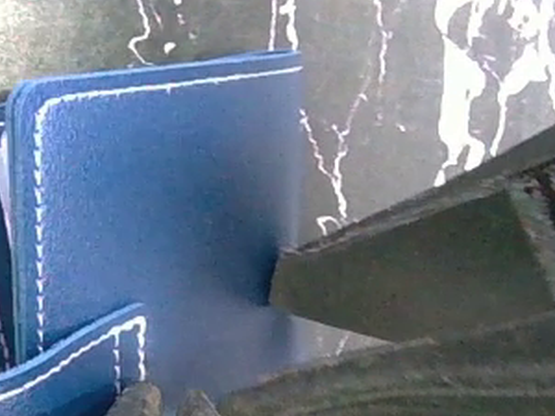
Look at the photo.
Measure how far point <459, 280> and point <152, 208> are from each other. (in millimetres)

Around 65 mm.

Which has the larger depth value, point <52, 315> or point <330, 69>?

Point <330, 69>.

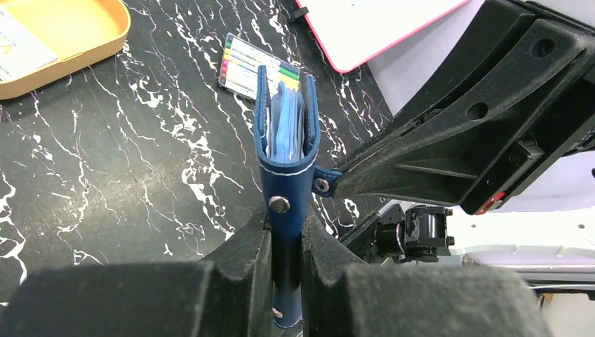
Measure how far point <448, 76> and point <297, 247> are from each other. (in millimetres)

Around 115 mm.

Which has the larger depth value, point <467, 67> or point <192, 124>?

Point <192, 124>.

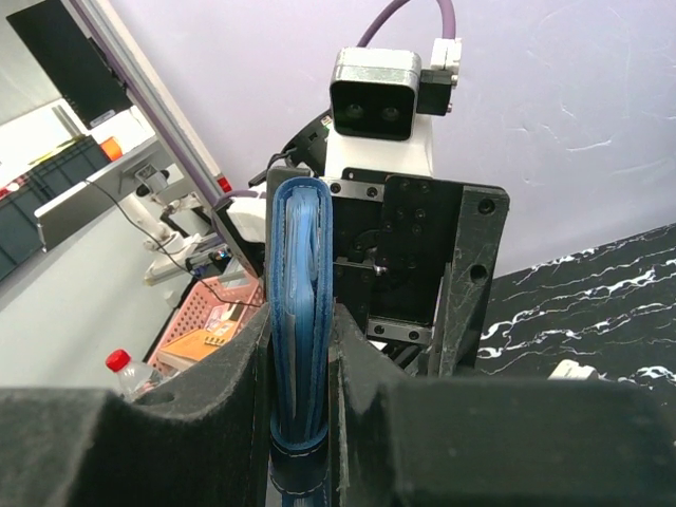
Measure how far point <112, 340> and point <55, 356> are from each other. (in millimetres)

Around 343 mm.

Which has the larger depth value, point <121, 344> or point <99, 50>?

Point <121, 344>.

